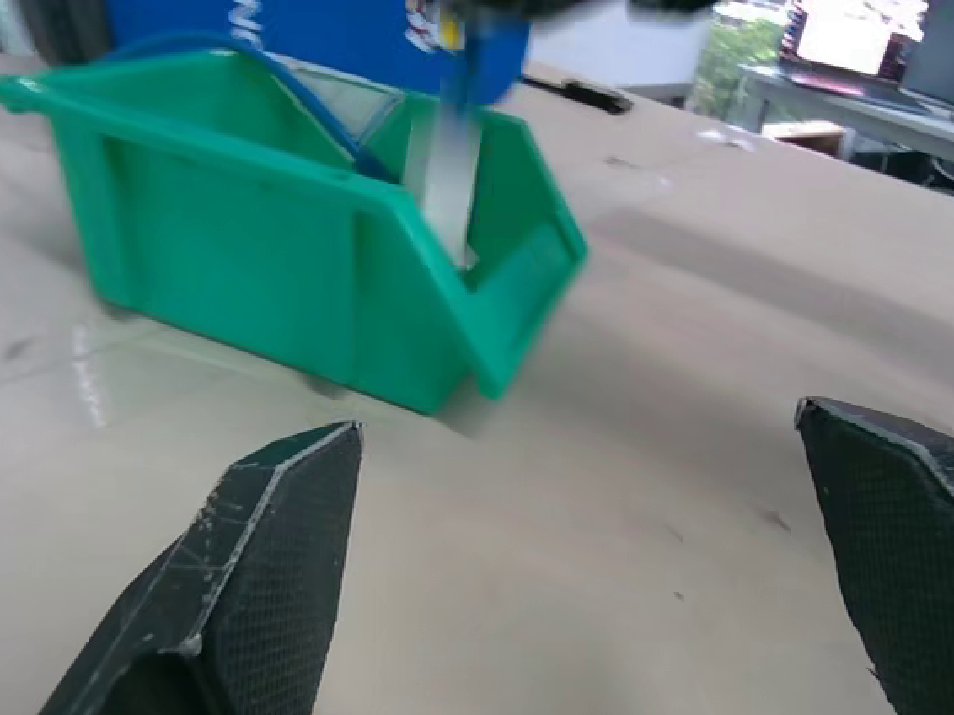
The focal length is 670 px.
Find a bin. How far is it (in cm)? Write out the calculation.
Location: (349, 302)
Edge pixels: (53, 127), (559, 296)
Span in pixels = sqrt((559 - 53)^2 + (296 - 127)^2) = 533 px
Real span ≈ 18.0 cm
Distance from the camera = focal length * real span / span in pixels = 670 * 18.0 / 533 = 22.6 cm
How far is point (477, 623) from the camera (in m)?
0.156
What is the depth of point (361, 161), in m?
0.289
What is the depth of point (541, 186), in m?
0.273
